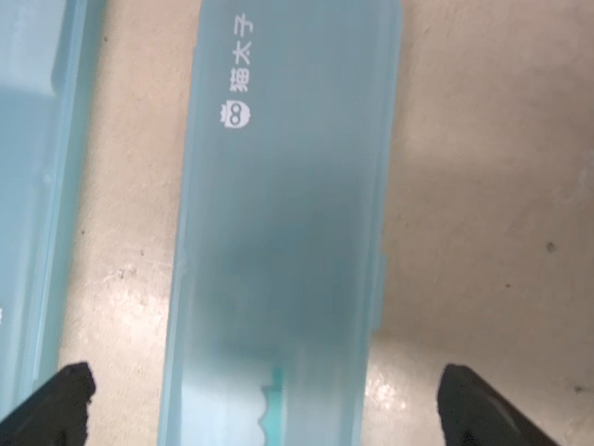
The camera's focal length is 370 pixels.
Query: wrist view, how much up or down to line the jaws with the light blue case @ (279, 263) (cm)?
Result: 0.2 cm up
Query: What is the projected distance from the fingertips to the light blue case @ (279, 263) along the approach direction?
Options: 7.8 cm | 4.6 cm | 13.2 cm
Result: 4.6 cm
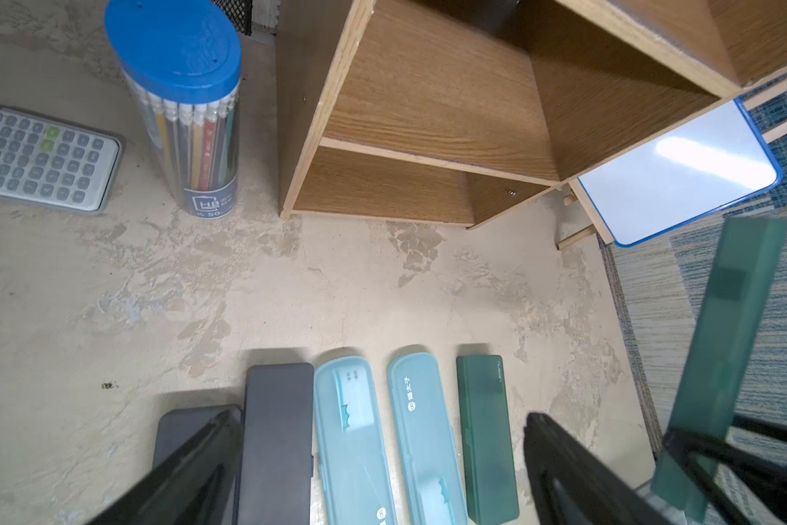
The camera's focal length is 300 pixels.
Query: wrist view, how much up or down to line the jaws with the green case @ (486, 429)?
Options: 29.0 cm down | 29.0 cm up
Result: 29.0 cm down
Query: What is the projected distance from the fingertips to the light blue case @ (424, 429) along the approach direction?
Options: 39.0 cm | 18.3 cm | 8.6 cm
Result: 18.3 cm
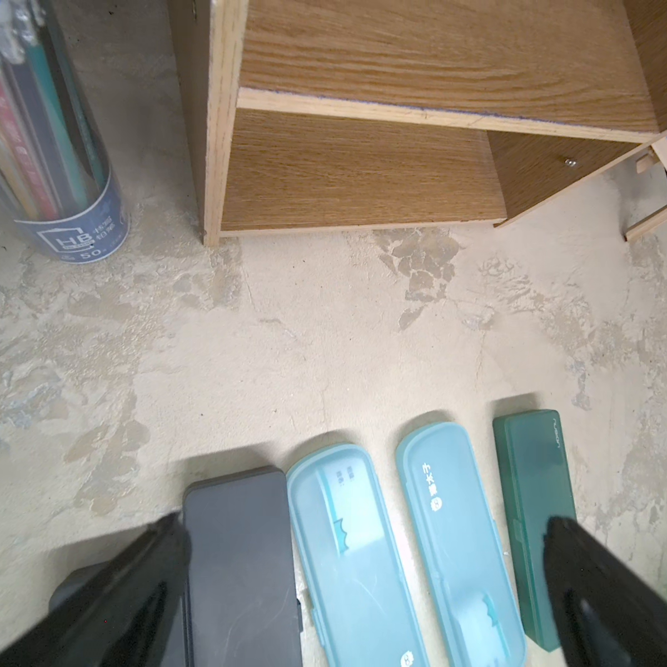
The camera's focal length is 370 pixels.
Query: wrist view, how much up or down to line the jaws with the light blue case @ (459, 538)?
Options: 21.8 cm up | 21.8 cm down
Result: 21.8 cm down
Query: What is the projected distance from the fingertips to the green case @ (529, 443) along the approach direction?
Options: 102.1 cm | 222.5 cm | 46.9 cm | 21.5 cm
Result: 21.5 cm
